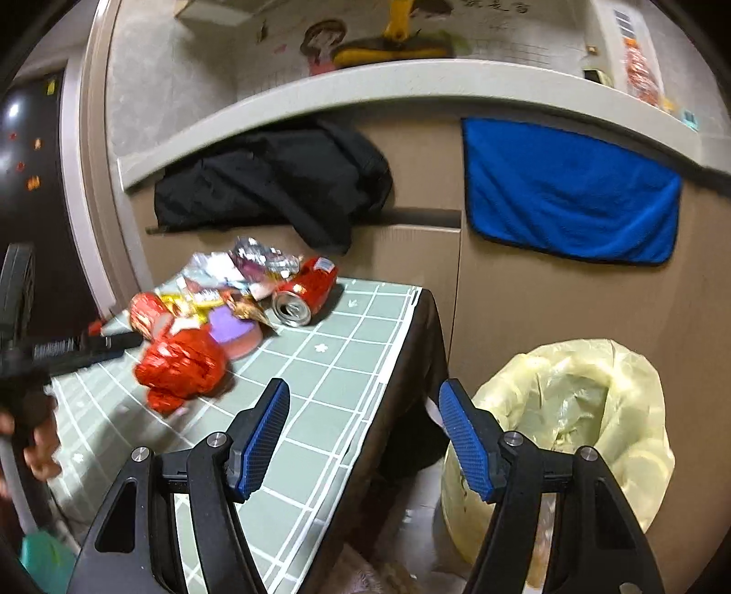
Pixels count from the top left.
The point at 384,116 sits 318 millimeters from the camera.
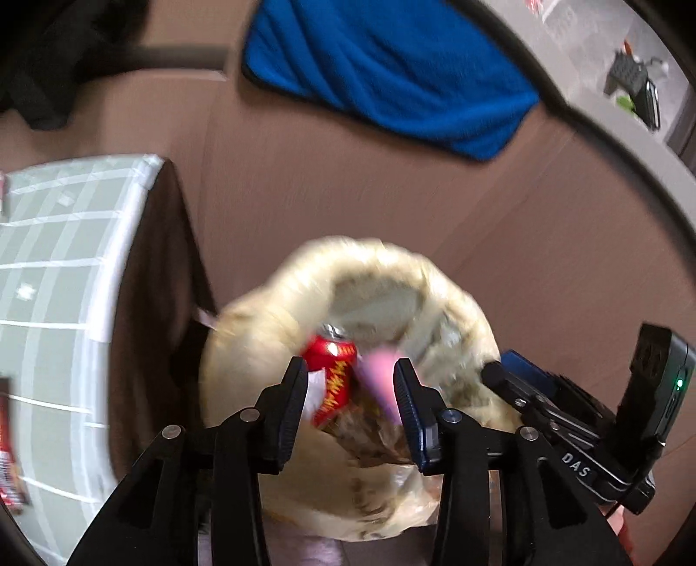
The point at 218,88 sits 171 millimeters from the camera.
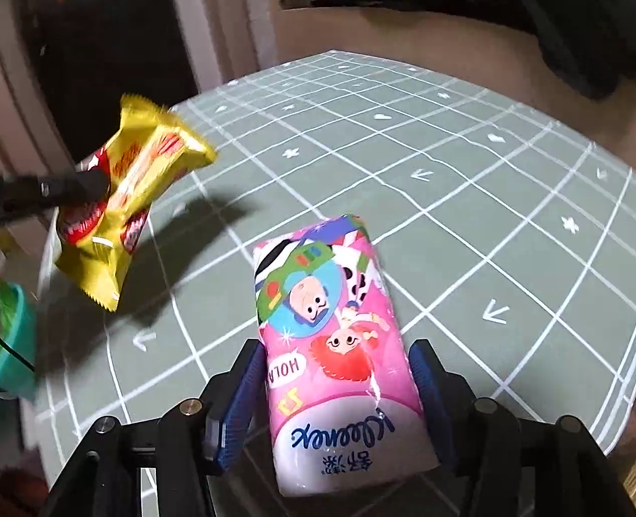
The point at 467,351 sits 116 millimeters from the camera.
